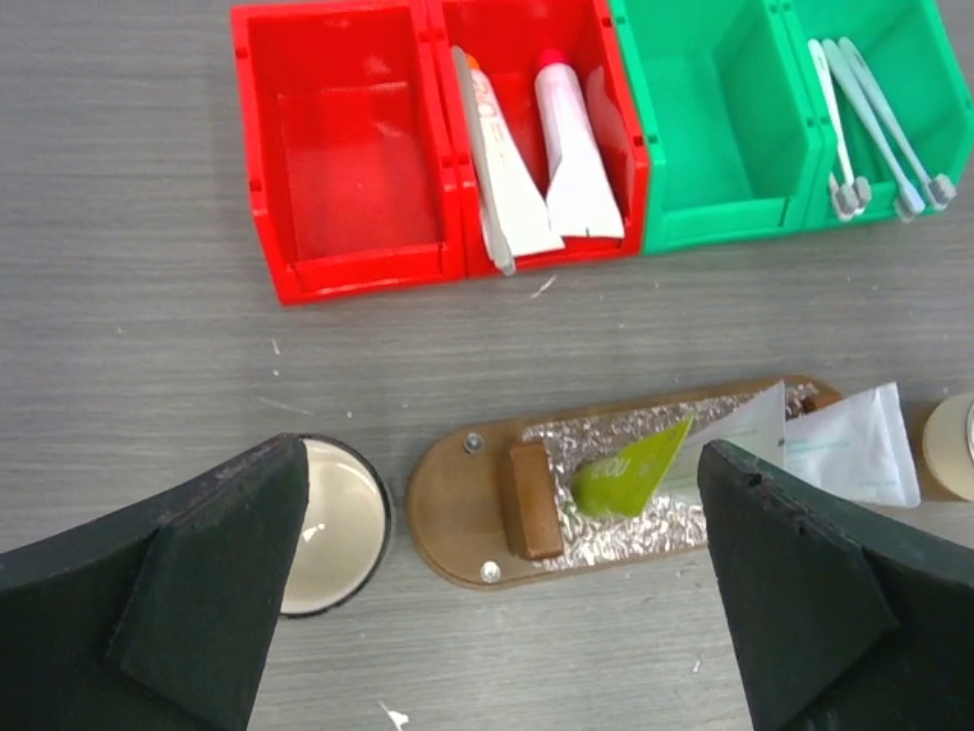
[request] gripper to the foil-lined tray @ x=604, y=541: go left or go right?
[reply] right
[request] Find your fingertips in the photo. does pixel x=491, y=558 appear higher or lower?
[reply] lower
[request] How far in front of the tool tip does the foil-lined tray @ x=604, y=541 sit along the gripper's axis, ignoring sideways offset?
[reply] 69 mm
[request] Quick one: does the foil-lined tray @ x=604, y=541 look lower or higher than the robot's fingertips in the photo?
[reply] lower
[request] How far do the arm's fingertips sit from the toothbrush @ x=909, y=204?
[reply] 438 mm
